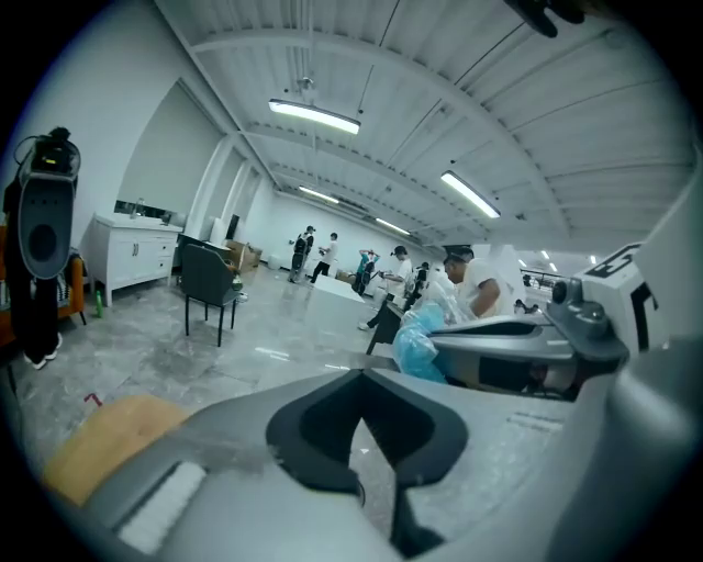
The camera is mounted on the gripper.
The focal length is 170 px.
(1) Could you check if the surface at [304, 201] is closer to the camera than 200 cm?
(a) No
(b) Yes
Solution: (a) No
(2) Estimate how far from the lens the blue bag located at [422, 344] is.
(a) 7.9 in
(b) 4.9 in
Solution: (b) 4.9 in
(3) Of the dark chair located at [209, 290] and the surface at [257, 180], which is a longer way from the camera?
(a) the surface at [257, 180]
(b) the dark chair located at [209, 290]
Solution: (a) the surface at [257, 180]
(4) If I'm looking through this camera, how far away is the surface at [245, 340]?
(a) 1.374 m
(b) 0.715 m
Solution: (a) 1.374 m
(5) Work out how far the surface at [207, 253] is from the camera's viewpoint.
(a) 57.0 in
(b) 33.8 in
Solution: (b) 33.8 in
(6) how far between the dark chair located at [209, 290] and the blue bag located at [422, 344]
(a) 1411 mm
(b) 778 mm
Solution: (a) 1411 mm
